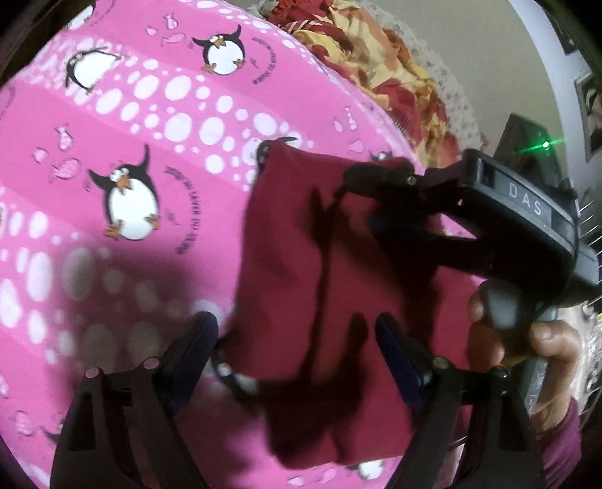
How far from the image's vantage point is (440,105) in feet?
1.969

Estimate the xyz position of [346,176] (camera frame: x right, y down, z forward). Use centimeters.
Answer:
(2.7, -4.2, 12.2)

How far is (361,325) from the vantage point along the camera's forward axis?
0.127 m

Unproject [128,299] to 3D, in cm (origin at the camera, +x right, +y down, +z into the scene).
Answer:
(-8.0, 2.3, 8.7)

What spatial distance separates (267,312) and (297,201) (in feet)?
0.222

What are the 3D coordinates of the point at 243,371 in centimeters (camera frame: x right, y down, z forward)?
(-2.5, 5.6, 9.6)

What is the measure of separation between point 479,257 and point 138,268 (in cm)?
18.3

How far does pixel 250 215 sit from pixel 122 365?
11.7 centimetres

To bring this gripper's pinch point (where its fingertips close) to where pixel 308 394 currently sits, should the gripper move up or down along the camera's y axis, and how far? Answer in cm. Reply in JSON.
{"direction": "down", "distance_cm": 4.4}

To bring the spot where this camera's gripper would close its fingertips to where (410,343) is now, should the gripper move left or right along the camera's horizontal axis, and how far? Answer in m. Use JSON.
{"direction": "right", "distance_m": 0.049}

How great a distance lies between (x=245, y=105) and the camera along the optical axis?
14.2 cm

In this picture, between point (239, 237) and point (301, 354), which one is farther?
point (239, 237)

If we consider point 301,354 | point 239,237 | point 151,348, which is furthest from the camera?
point 239,237

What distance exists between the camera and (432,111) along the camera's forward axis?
58.0 cm

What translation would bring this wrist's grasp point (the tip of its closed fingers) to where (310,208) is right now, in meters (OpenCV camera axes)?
(0.008, -0.061, 0.011)

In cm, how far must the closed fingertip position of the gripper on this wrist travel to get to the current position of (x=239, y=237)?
5.6

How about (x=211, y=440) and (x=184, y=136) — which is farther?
(x=184, y=136)

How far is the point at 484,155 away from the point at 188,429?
181mm

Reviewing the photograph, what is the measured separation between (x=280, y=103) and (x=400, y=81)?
61.9cm

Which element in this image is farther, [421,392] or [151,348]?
[151,348]

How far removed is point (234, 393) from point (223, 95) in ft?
0.631

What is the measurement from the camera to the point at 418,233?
130 mm

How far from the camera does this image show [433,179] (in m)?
0.091

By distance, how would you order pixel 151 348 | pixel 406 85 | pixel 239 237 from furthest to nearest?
pixel 406 85, pixel 239 237, pixel 151 348

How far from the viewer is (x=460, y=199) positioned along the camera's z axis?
0.084m

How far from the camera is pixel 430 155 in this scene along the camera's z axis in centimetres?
69.9

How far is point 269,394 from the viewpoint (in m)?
0.112
